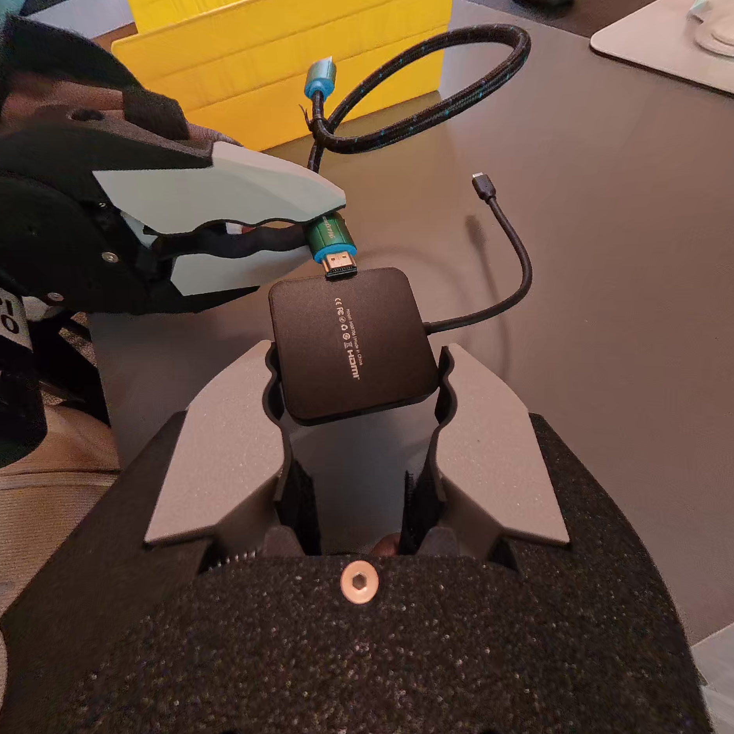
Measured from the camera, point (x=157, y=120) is 12.5 cm away.
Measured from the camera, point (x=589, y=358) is 18.2 cm away.
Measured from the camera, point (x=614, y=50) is 31.1 cm away.
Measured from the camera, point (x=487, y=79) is 12.2 cm away.
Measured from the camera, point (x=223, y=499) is 6.6 cm away.
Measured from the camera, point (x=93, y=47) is 13.1 cm away.
